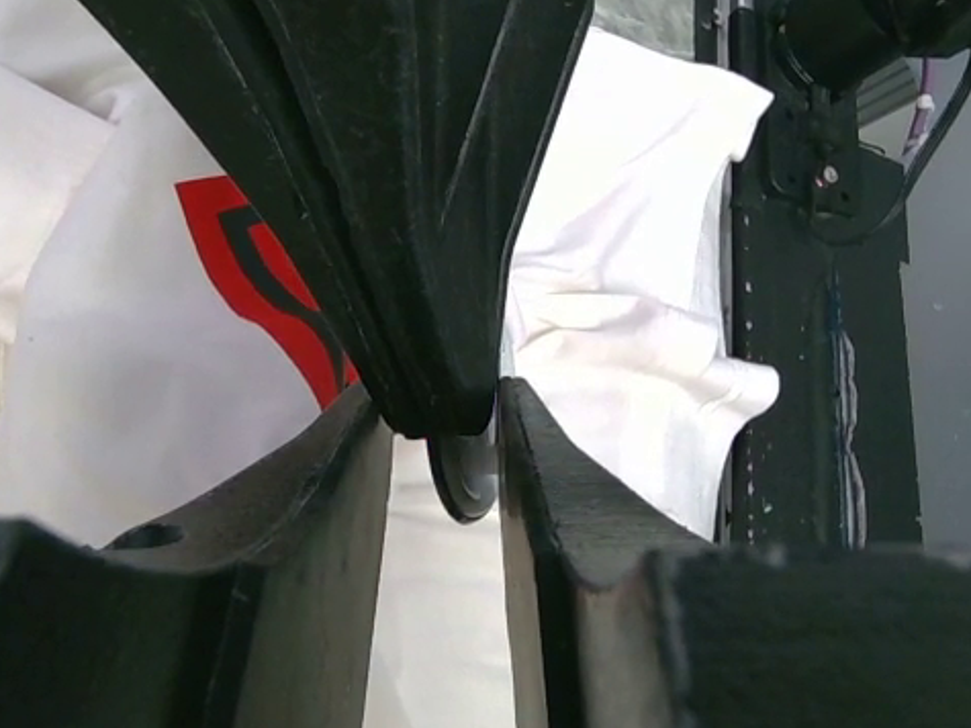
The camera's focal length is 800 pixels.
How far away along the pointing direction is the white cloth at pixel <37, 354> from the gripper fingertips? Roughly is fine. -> Roughly 3 cm
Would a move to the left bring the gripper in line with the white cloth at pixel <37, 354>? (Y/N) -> Y
